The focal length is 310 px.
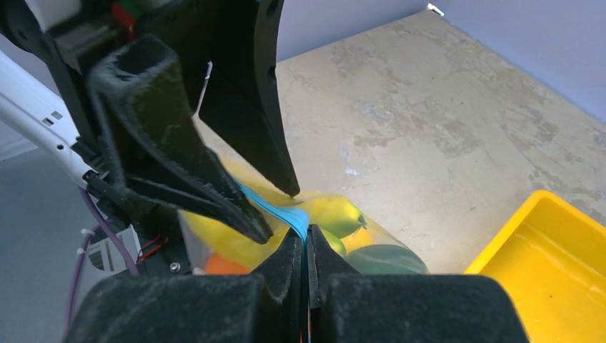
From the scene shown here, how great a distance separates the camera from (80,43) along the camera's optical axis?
0.08 metres

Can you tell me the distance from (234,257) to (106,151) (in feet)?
0.31

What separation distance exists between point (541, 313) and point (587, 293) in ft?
0.23

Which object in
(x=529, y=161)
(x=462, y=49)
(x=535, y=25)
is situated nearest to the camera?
(x=529, y=161)

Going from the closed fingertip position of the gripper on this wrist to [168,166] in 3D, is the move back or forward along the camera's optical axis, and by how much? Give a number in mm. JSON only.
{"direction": "back", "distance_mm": 36}

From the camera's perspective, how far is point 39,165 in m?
0.52

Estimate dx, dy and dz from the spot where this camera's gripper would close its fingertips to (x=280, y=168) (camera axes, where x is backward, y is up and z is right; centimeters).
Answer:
(-2.3, 3.0, -1.4)

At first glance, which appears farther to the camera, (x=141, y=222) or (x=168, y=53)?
(x=141, y=222)

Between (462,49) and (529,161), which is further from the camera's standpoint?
(462,49)

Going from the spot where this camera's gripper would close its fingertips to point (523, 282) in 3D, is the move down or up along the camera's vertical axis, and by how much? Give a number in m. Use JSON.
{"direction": "down", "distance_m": 0.114}

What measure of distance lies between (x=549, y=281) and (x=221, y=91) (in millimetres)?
472

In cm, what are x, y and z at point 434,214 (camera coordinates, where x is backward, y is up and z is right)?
(-46.3, -5.9, 18.7)

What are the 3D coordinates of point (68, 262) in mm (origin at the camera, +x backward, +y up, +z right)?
(-427, -121, -335)

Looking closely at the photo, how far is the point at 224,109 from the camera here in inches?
6.46

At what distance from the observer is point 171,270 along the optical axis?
1.362 feet

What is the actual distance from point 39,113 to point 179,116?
30.6cm

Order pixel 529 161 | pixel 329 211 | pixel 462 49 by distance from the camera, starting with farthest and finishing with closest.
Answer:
1. pixel 462 49
2. pixel 529 161
3. pixel 329 211

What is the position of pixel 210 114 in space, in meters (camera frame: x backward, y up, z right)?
(-0.176, 0.035, -0.056)

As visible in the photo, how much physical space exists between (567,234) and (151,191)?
19.63 inches

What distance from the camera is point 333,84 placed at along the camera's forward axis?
0.63 meters

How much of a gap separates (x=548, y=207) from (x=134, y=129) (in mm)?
492

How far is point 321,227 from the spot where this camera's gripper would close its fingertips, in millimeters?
26

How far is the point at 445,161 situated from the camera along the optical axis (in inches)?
20.37

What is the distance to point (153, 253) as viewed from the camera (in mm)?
429

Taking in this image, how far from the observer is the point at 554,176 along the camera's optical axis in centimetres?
49.7

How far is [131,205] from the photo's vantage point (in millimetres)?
344

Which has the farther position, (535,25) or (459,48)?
(459,48)
